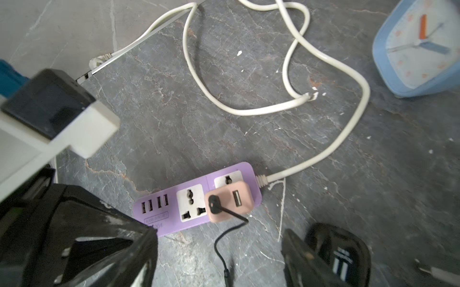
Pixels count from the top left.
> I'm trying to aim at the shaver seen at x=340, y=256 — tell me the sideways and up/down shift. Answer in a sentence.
Shift it 4.3 inches to the right and 2.6 inches down.
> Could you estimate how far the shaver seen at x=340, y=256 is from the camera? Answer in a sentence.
It's 5.8 inches away.
